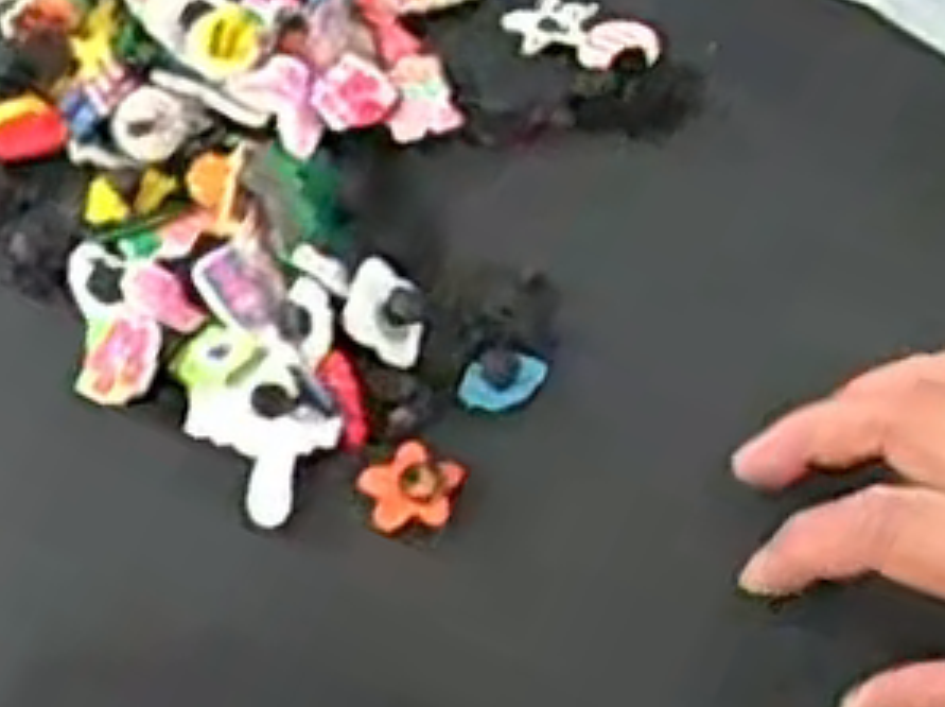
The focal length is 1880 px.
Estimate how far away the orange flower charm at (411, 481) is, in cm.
48.6
